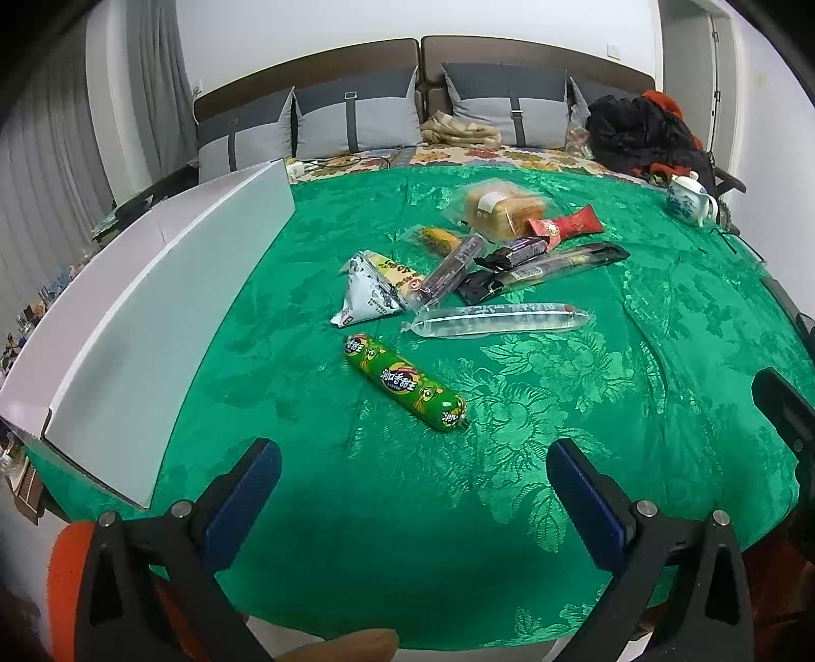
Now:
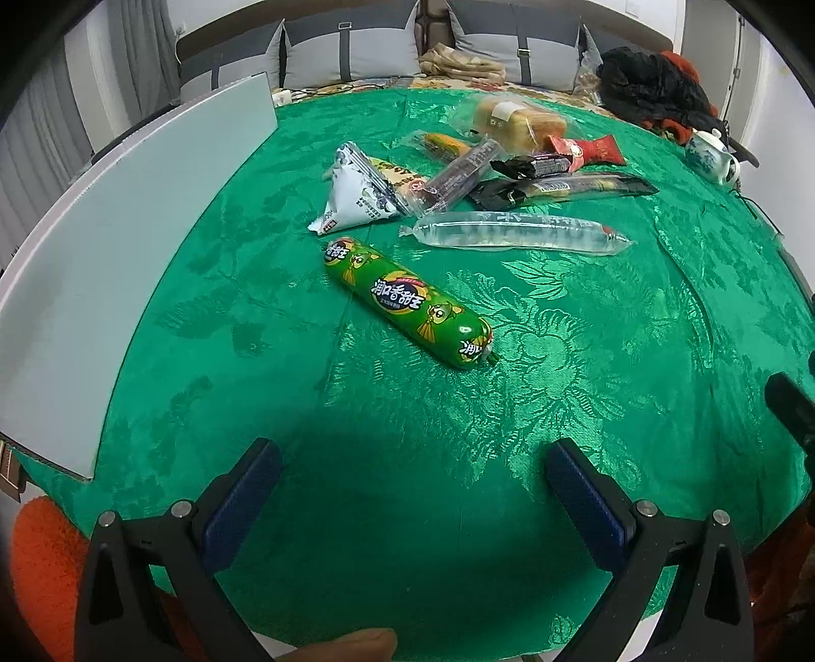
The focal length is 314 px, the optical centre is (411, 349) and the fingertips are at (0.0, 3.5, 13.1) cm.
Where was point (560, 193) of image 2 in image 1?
[535, 277]
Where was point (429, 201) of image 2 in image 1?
[425, 298]
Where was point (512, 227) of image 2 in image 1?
[488, 318]
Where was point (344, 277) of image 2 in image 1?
[360, 365]
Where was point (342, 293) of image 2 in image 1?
[359, 376]
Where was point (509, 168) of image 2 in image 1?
[488, 263]
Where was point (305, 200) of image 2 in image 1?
[325, 294]
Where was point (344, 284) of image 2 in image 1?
[360, 370]
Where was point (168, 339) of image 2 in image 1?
[216, 406]
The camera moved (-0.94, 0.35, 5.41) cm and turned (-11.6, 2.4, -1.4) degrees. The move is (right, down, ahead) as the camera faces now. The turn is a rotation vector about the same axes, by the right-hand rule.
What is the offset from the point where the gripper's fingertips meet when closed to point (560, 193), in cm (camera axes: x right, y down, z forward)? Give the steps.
In image 1: (535, 277)
Lens distortion: too large to triangulate
Estimated depth ≈ 19.4 cm
Right of the camera ≈ 11.1 cm
Down from the camera ≈ -11.6 cm
From the fingertips = (right, down, depth) - fingertips = (11.1, -11.6, 19.4) - (0.0, 3.5, 13.1) = (11.1, -15.1, 6.3) cm
Is that point where the fingertips would close? no
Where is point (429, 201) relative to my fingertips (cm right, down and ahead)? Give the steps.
In image 1: (425, 298)
Lens distortion: too large to triangulate
Estimated depth ≈ 17.9 cm
Right of the camera ≈ 1.1 cm
Down from the camera ≈ -9.2 cm
From the fingertips = (right, down, depth) - fingertips = (1.1, -9.2, 17.9) - (0.0, 3.5, 13.1) = (1.1, -12.7, 4.8) cm
Is that point where the fingertips would close? no
